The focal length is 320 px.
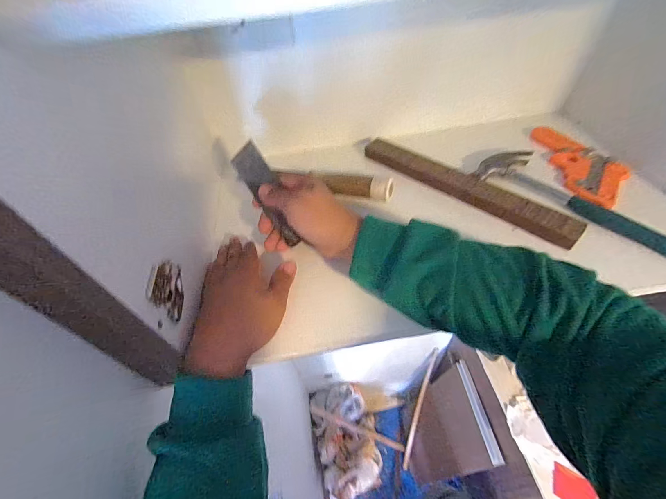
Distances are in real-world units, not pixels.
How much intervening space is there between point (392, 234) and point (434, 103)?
315 mm

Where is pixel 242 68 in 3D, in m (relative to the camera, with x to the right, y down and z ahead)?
(-0.124, -0.248, 0.434)

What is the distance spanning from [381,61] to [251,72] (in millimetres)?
199

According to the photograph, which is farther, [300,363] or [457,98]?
[300,363]

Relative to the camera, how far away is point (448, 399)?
1.362m

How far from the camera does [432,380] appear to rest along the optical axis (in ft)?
4.801

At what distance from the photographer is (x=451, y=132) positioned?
529 mm

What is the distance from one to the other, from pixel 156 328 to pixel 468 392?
1.241 meters

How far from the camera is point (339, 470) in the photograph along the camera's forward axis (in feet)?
4.712

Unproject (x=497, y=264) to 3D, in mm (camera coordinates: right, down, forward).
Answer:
(149, 14, 285)

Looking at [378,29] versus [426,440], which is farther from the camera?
[426,440]

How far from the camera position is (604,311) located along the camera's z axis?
0.241m

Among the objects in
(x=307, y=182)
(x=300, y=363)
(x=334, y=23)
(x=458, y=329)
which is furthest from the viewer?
(x=300, y=363)

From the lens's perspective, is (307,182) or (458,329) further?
(307,182)

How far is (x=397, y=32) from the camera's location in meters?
0.463

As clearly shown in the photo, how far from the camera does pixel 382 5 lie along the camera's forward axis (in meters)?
0.442

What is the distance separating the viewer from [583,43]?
1.575ft

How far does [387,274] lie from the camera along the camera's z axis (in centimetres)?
31.9

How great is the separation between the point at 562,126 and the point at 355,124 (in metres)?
0.360

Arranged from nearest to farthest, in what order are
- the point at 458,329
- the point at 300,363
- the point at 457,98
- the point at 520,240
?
1. the point at 458,329
2. the point at 520,240
3. the point at 457,98
4. the point at 300,363

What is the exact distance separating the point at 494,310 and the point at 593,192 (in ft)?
0.911

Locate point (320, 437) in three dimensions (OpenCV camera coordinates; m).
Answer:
(-0.057, 0.883, 1.486)

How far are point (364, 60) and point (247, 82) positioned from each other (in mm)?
181
